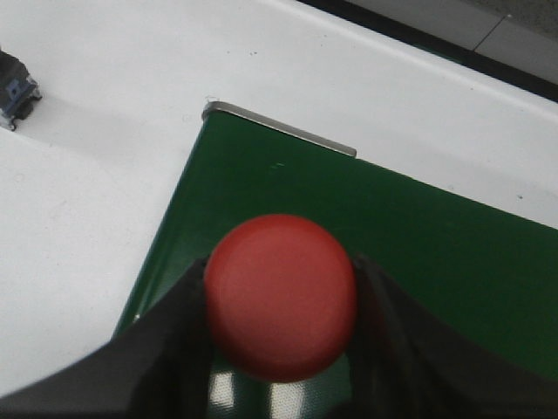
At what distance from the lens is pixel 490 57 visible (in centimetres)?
35.7

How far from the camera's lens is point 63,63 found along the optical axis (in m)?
0.285

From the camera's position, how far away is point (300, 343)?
0.328 ft

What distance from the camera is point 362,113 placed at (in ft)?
1.046

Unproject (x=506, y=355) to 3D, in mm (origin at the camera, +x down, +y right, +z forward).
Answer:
(75, 102, 195)

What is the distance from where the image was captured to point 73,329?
0.747ft

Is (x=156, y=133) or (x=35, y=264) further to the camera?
(x=156, y=133)

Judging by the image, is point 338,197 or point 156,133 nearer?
point 338,197

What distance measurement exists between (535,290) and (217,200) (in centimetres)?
16.0

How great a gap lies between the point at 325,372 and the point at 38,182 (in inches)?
7.65

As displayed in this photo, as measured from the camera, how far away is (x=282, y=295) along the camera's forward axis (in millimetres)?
104

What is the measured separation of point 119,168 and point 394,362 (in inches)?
8.83

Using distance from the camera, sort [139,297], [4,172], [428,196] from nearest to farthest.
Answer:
[139,297], [428,196], [4,172]

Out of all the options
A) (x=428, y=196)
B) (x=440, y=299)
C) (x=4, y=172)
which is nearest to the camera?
(x=440, y=299)

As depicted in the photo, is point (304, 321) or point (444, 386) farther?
point (304, 321)

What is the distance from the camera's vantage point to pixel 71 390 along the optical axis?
62 millimetres

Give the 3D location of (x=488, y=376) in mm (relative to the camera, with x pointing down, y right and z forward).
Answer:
(29, 32, 66)

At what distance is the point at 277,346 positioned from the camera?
0.099 metres

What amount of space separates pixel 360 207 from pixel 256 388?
0.306ft

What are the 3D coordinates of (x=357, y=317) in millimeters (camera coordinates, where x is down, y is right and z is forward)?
(33, 20, 110)

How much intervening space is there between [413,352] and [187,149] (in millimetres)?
227

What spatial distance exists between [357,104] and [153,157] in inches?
6.02

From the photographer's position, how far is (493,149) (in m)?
0.330
